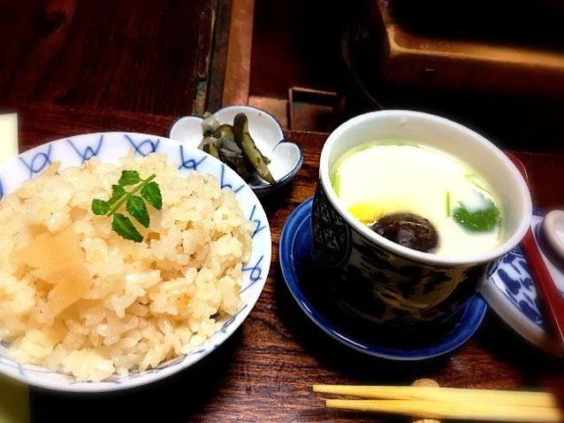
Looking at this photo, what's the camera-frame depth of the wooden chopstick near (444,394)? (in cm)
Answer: The distance from the camera to the wooden chopstick near (444,394) is 32 cm.
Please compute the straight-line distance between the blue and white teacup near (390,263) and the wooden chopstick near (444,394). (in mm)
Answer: A straight line from the blue and white teacup near (390,263) to the wooden chopstick near (444,394) would be 60 mm long.
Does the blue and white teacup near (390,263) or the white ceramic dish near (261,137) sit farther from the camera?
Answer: Between the white ceramic dish near (261,137) and the blue and white teacup near (390,263), the one that lies farther from the camera is the white ceramic dish.
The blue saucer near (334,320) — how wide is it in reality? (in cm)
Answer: To grasp the blue saucer near (334,320), the gripper must open about 8 cm.
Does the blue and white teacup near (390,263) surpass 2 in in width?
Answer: yes
